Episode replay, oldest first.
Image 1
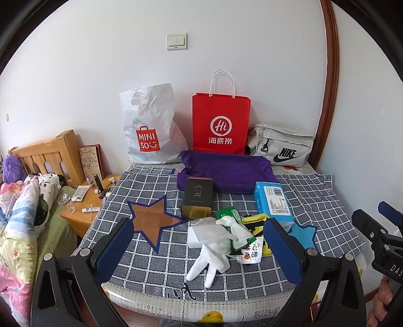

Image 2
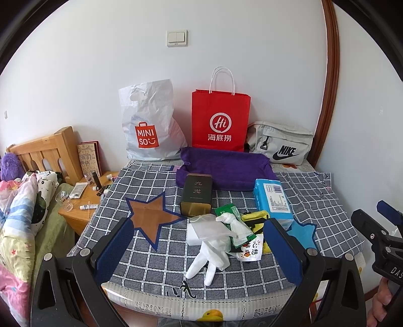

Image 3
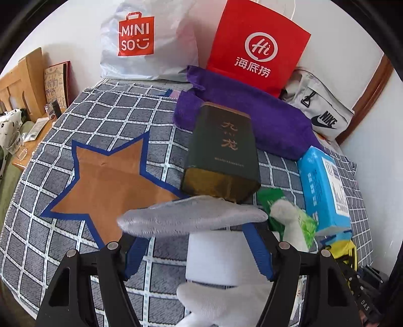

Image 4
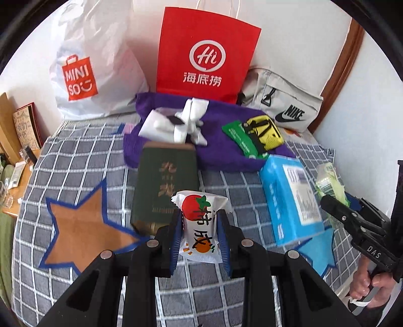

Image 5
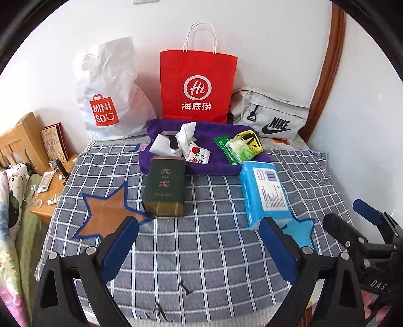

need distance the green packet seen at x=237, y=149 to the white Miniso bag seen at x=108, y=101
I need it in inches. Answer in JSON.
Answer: {"estimate_in": 14.8}
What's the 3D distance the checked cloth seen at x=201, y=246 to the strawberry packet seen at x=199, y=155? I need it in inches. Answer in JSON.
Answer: {"estimate_in": 9.1}
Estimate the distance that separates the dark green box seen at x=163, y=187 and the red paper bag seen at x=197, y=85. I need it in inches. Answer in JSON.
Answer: {"estimate_in": 12.9}
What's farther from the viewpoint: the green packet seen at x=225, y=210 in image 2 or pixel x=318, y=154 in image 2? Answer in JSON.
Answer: {"estimate": "pixel x=318, y=154 in image 2"}
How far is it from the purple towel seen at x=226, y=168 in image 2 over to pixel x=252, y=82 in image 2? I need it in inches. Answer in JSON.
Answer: {"estimate_in": 16.2}
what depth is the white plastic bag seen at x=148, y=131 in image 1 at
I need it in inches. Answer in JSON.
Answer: {"estimate_in": 20.2}
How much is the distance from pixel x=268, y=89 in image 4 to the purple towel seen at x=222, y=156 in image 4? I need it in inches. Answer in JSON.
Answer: {"estimate_in": 11.7}
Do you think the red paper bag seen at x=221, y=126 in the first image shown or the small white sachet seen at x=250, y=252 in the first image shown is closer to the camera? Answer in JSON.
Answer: {"estimate": "small white sachet"}
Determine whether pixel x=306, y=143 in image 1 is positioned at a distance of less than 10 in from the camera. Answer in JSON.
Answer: {"estimate": false}
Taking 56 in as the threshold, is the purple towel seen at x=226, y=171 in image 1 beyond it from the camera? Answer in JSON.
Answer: {"estimate": false}
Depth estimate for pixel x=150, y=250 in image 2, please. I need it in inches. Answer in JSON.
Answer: {"estimate_in": 12.6}
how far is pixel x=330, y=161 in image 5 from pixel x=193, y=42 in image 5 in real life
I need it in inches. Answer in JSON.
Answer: {"estimate_in": 30.7}
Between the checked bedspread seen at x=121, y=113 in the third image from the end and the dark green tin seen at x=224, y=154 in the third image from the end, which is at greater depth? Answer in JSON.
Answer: {"estimate": "checked bedspread"}
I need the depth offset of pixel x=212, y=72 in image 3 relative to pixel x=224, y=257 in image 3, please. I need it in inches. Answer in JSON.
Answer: {"estimate_in": 8.5}
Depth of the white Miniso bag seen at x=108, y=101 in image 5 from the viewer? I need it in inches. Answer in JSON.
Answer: {"estimate_in": 12.8}
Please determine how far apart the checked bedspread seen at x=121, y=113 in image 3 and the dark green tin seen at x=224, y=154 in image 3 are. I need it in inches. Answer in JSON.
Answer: {"estimate_in": 8.0}
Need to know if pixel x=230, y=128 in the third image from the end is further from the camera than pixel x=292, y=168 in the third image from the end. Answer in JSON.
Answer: {"estimate": false}
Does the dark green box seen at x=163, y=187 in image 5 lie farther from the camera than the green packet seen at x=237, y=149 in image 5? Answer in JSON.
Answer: {"estimate": false}
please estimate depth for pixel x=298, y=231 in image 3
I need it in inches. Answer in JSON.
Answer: {"estimate_in": 5.8}
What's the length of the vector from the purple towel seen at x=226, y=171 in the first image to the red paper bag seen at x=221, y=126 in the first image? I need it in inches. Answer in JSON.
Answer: {"estimate_in": 7.1}
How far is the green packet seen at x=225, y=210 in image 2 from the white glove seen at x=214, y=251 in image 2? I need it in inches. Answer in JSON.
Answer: {"estimate_in": 5.0}
